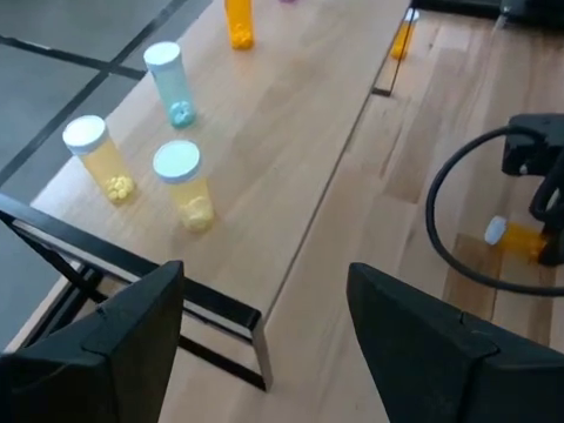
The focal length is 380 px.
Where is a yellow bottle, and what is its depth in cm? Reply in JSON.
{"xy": [88, 141], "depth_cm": 22.5}
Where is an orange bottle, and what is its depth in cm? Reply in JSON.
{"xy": [237, 29], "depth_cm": 34.5}
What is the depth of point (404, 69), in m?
0.534
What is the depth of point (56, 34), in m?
2.268
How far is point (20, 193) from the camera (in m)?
1.622
